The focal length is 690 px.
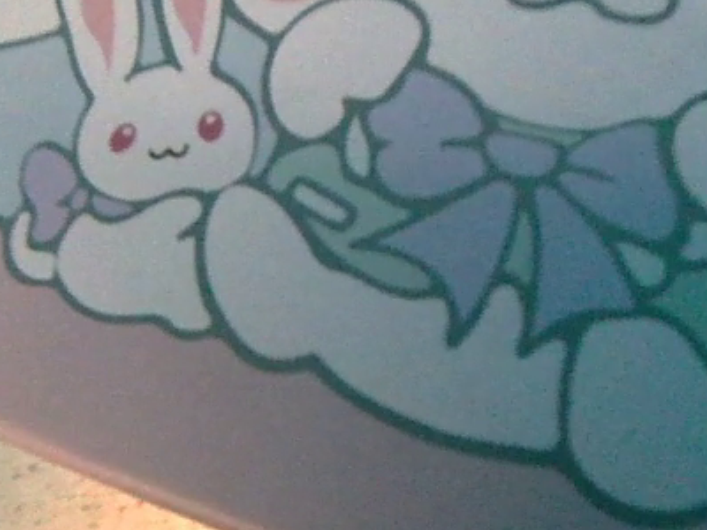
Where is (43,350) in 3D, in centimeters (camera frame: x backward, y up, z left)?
(-6.2, -0.8, 2.8)

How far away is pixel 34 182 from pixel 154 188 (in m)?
0.012

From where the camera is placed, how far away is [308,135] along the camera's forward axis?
0.063 metres

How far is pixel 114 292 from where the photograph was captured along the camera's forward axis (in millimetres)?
62

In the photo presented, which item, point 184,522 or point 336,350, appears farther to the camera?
point 184,522

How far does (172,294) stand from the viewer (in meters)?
0.061

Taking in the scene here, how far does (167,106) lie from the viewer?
6.6 cm

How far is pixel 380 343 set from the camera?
57 mm

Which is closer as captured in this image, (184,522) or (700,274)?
(700,274)

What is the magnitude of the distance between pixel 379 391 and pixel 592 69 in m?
0.032

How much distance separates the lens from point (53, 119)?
0.222 ft

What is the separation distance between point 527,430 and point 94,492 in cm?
18.1

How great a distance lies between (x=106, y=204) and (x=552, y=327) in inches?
1.62

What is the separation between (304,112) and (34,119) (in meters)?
0.027

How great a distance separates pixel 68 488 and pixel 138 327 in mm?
169

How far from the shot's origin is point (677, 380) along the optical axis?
0.173 ft

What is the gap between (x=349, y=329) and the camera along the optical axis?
58 mm

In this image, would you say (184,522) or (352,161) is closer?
(352,161)

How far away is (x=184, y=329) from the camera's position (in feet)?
0.197

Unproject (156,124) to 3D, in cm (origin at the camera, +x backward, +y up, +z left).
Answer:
(-6.6, 1.3, 1.8)

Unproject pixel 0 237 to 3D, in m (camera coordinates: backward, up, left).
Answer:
(-0.065, 0.003, 0.033)
